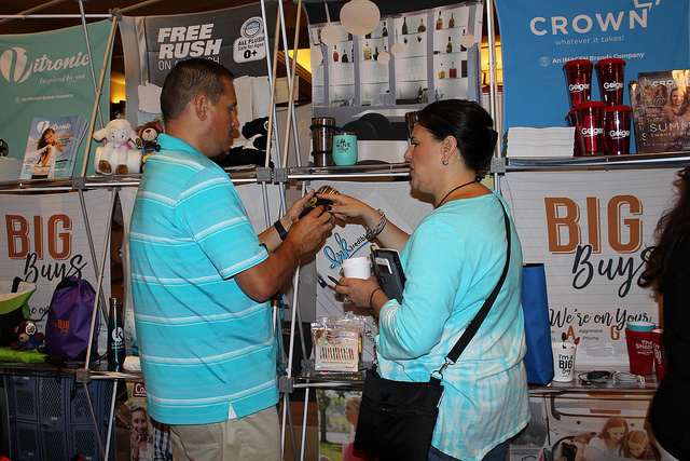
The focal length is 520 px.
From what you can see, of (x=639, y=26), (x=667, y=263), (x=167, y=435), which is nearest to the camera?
(x=667, y=263)

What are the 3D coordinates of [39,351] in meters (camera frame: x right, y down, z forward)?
(-1.58, 0.63, 2.67)

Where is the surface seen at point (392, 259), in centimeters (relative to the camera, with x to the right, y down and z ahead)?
(13, 8, 144)

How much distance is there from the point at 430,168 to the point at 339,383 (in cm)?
105

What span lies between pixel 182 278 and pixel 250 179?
0.82 m

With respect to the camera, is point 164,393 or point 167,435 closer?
point 164,393

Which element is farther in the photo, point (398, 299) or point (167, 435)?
point (167, 435)

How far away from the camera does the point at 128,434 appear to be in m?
2.71

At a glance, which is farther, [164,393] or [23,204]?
[23,204]

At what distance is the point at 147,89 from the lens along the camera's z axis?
272 centimetres

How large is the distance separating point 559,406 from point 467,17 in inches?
68.7

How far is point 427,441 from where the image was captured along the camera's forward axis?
4.33 feet

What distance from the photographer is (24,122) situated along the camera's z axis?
9.72ft

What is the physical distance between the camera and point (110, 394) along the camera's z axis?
270 centimetres

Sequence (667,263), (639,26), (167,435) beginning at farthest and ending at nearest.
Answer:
(167,435) → (639,26) → (667,263)

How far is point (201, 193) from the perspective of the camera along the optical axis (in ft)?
4.59

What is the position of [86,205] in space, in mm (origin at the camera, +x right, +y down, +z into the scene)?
(-1371, -132, 2740)

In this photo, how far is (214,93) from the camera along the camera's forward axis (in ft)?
5.33

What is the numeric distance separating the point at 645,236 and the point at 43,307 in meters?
3.00

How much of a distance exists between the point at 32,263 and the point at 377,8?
2.29m

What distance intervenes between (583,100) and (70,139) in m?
2.52

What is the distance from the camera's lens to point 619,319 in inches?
84.5

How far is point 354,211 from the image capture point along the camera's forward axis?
200cm
